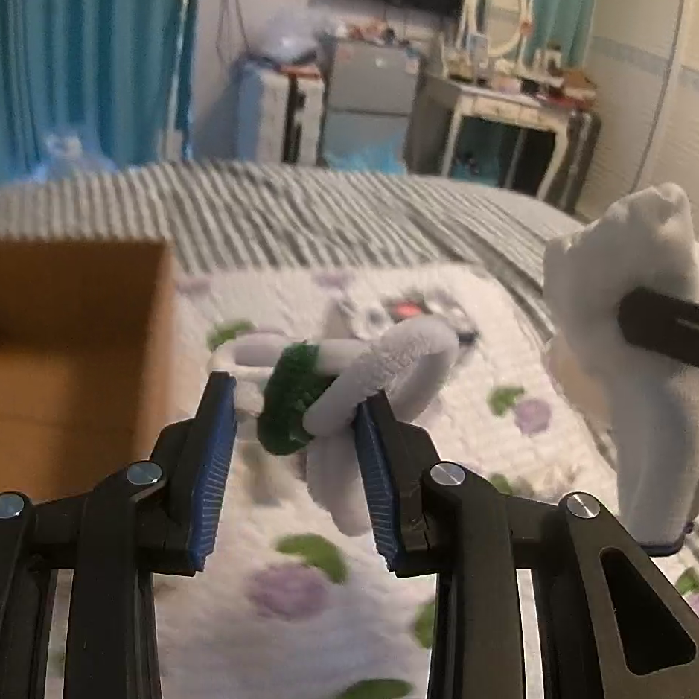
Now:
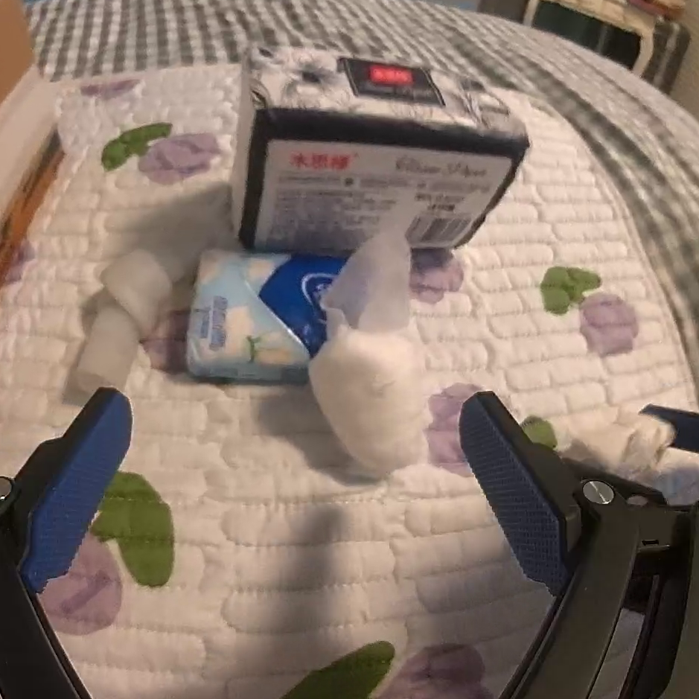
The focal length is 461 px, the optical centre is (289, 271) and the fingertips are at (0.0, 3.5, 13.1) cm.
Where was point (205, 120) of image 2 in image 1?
[272, 318]
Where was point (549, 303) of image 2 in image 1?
[494, 411]
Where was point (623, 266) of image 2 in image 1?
[539, 378]
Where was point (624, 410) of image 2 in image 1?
[547, 462]
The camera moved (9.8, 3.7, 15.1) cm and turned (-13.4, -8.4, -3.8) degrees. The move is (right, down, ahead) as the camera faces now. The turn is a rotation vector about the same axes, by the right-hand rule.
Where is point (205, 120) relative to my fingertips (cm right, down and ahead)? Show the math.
In image 1: (272, 318)
Lens distortion: small
With the camera's turn undone = (272, 318) rotated by (13.4, 8.4, 3.8) degrees = (341, 211)
Parallax in x = 341 - 205 = 136 px
Pixels from centre = 341 - 289 = 52 px
Depth = (focal length * move right - pixels from centre * move ahead) / parallax = (461 * 9.8 - 52 * 15.1) / 136 = (4517.8 - 785.2) / 136 = 3732.6 / 136 = 27.4 cm
Right of the camera ~ -5.3 cm
Down from the camera ~ -9.5 cm
From the fingertips = (right, down, depth) - fingertips = (-5.3, -9.5, 27.4) - (0.0, 3.5, 13.1) = (-5.3, -13.0, 14.3) cm
If I closed now, would that point be between the fingertips? no
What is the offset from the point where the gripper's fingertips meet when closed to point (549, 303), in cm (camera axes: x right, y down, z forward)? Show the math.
In image 1: (494, 411)
Lens distortion: too large to triangulate
Depth by eye ~ 21.8 cm
Right of the camera ~ 13.9 cm
Down from the camera ~ 1.7 cm
From the fingertips = (right, down, depth) - fingertips = (13.9, 1.7, 21.8) - (0.0, 3.5, 13.1) = (13.9, -1.8, 8.7) cm
If I closed now, would that point be between the fingertips? no
